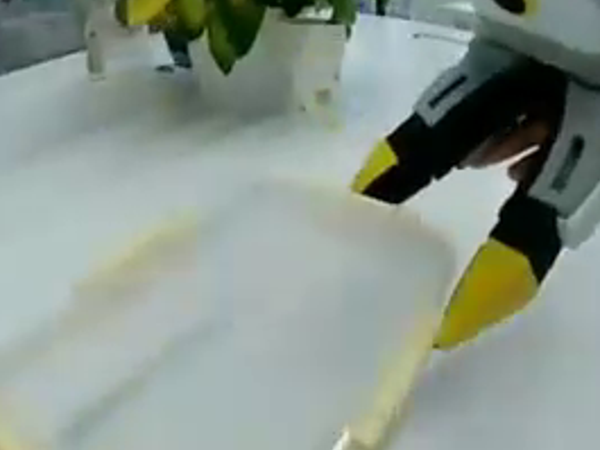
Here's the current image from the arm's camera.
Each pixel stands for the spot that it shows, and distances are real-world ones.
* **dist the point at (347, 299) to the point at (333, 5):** 38.2 cm
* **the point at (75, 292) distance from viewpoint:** 26.2 cm
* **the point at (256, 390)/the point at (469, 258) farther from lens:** the point at (469, 258)
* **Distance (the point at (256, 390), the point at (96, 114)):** 47.5 cm
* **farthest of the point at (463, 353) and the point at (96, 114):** the point at (96, 114)
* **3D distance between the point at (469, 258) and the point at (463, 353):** 9.5 cm
